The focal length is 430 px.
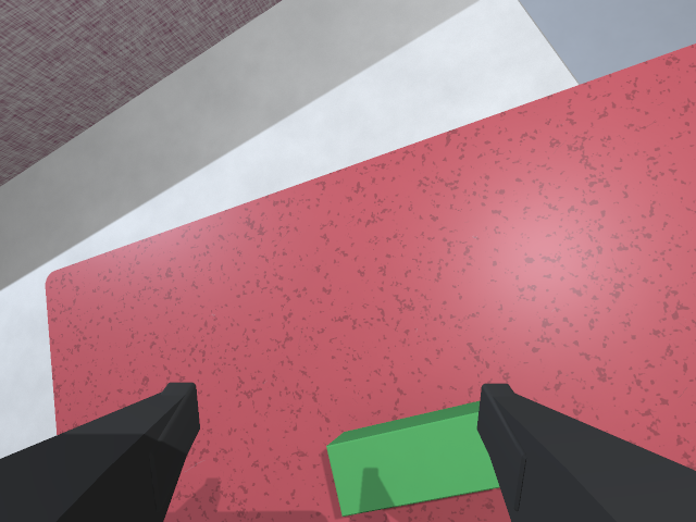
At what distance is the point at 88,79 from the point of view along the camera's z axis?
514mm

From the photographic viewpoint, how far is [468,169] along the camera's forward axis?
0.314 metres

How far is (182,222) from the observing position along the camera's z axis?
37.5 centimetres

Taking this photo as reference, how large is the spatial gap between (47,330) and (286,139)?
0.284 metres

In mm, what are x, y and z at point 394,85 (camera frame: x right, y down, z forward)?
(37, -141, 342)

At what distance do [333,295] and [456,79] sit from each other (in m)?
0.191

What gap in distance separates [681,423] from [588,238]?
122mm

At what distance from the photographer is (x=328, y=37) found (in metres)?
0.366

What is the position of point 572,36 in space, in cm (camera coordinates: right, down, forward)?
(55.2, -55.2, 104.6)

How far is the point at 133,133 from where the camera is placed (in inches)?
15.99

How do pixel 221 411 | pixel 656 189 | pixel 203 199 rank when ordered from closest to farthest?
pixel 656 189
pixel 221 411
pixel 203 199

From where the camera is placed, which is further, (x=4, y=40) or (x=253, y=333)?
(x=4, y=40)

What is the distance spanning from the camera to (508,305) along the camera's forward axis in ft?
0.956

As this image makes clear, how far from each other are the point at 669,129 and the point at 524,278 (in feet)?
0.446

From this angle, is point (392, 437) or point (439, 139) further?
point (439, 139)

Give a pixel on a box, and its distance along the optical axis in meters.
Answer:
[411, 460], 0.252 meters

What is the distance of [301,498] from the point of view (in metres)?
0.307

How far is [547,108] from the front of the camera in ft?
1.004
